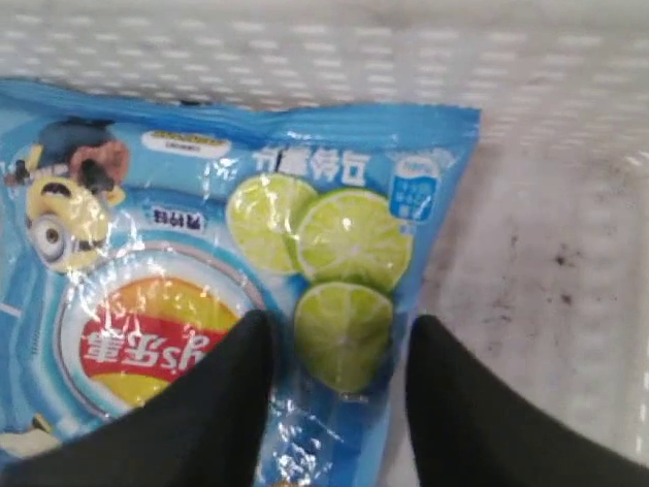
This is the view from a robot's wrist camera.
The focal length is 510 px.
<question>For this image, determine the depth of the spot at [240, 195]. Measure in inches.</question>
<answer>The depth is 4.4in.</answer>
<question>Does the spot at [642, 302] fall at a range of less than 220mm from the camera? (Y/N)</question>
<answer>Y</answer>
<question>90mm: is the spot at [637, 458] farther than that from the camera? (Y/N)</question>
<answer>Y</answer>
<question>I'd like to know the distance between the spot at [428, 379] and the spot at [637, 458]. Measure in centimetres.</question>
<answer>Roughly 8.6cm.</answer>
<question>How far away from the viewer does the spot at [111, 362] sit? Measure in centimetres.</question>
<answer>Somewhere near 12.2cm.</answer>
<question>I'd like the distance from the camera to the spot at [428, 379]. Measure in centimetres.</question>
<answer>It's about 9.9cm away.</answer>
